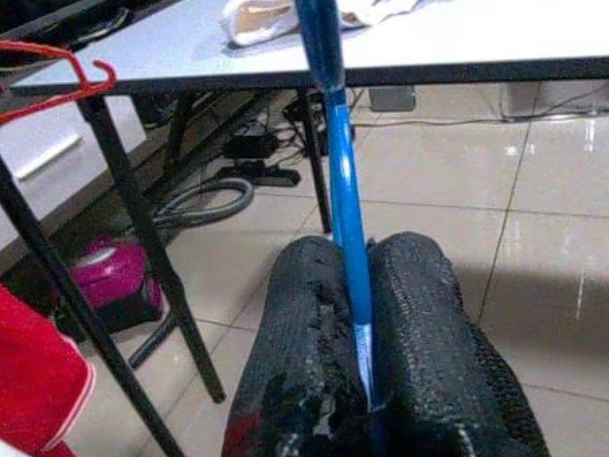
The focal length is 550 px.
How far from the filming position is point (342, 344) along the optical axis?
0.219ft

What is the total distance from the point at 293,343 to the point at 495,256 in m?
1.312

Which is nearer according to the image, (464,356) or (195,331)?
(464,356)

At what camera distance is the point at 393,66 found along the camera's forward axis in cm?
46.9

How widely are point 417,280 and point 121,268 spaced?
1304mm

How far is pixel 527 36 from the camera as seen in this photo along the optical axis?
1.515ft

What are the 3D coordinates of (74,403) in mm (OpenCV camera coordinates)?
(-180, 138, 433)

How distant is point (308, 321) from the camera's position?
68 mm

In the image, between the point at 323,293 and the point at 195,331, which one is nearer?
the point at 323,293

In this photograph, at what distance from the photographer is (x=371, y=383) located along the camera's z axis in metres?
0.069

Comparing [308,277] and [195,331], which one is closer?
[308,277]

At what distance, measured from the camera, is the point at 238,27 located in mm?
605

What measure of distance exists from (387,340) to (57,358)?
16.57 inches

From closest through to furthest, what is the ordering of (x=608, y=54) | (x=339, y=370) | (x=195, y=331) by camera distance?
1. (x=339, y=370)
2. (x=608, y=54)
3. (x=195, y=331)

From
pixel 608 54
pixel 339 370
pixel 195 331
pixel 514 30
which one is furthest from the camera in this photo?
pixel 195 331

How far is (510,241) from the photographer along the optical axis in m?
1.319

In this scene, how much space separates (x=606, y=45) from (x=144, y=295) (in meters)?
1.146

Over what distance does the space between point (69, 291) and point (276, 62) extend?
0.391m

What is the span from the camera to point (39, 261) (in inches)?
25.80

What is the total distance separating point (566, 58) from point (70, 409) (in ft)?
1.548

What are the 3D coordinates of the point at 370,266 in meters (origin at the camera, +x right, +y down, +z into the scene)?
(0.011, 0.006, 0.089)

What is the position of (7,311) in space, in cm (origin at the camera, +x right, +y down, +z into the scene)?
(-21.7, 6.0, 40.4)

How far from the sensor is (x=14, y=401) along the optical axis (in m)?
0.413
